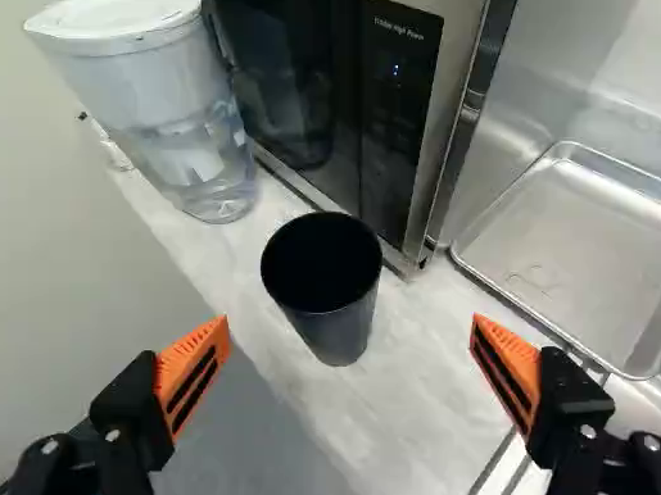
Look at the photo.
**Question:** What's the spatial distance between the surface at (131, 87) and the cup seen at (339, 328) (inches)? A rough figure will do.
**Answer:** approx. 11 inches

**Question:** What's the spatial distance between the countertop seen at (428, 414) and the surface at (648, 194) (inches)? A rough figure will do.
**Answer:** approx. 18 inches

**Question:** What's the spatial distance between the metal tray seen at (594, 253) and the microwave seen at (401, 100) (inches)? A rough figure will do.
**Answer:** approx. 14 inches

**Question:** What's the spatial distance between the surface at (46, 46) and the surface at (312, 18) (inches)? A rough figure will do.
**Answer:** approx. 9 inches

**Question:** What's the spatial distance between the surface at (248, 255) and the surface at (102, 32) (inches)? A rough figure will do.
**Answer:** approx. 11 inches

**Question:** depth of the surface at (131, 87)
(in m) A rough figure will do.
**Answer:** approx. 0.29 meters

